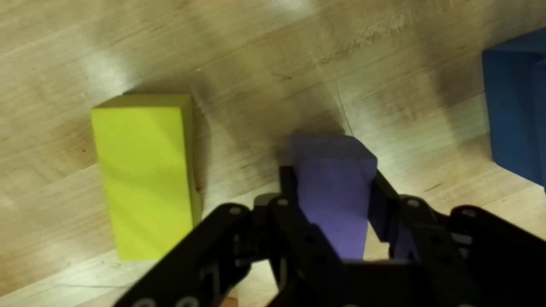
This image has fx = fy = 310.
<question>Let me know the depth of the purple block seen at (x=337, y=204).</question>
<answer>~14.9 cm</answer>
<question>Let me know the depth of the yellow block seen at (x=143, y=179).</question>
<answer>~13.8 cm</answer>
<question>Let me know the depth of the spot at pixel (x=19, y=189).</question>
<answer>~17.2 cm</answer>
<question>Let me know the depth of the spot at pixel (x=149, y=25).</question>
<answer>~15.1 cm</answer>
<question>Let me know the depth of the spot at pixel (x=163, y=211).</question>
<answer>~14.5 cm</answer>
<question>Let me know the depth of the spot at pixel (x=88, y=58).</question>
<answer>~15.3 cm</answer>
